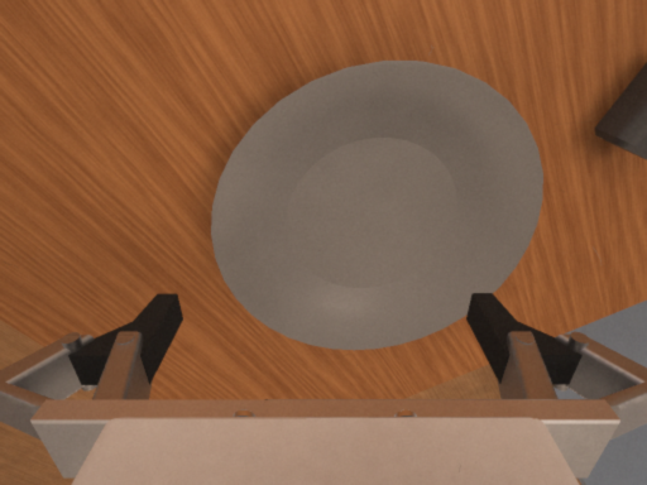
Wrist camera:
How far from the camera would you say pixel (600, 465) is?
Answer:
0.995 m
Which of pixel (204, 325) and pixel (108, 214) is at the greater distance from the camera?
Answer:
pixel (204, 325)
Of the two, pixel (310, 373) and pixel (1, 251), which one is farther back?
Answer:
pixel (310, 373)
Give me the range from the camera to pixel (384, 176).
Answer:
0.208 m
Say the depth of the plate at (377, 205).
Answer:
0.218 m
